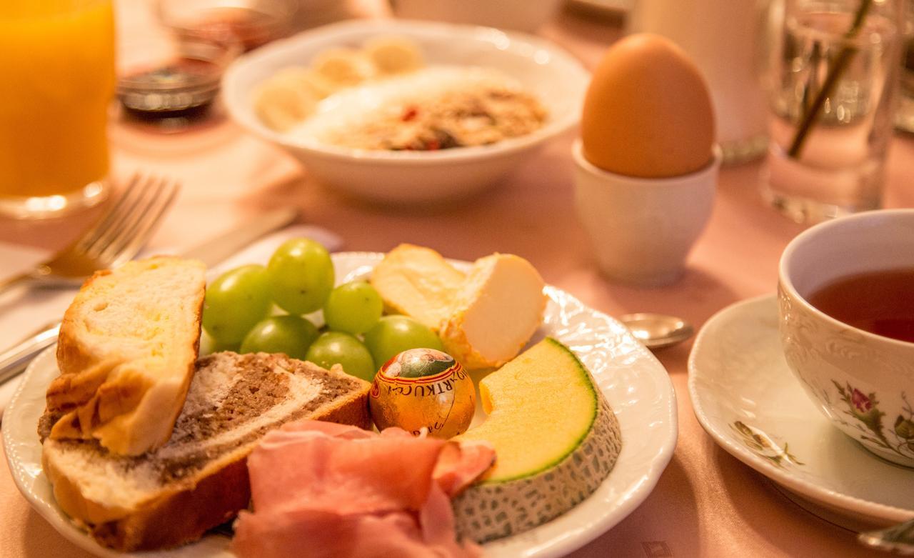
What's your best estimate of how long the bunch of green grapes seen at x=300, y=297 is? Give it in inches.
About 3.0 inches.
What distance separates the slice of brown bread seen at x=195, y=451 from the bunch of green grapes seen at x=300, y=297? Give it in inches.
About 3.5 inches.
